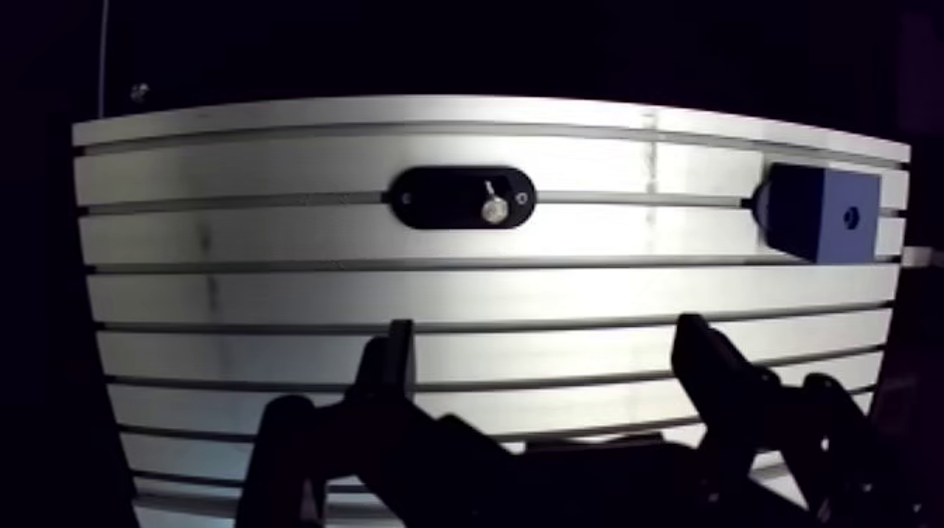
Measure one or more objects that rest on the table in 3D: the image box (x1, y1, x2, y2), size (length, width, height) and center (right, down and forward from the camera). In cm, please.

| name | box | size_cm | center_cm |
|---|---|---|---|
| blue box | [753, 163, 881, 264] | [9.6, 7.4, 7.2] | [28.8, -4.5, 38.8] |

